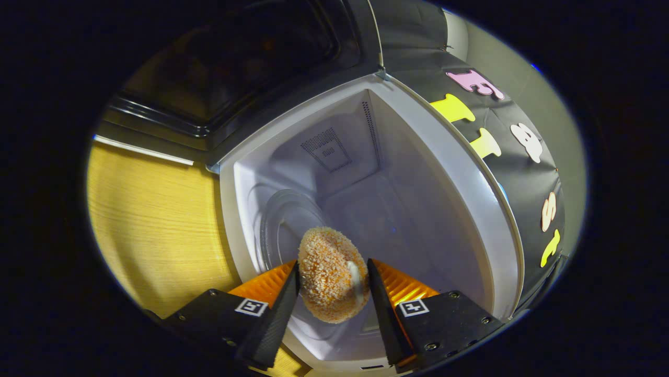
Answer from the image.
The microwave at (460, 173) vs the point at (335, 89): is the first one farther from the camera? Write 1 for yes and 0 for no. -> 0
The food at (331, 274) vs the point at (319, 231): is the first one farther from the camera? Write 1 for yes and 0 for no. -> 0
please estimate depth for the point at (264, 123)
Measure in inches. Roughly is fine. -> 6 in.
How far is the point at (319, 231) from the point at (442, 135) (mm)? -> 132 mm.
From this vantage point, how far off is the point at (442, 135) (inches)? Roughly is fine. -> 4 in.
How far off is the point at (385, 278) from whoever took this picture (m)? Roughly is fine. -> 0.10 m.
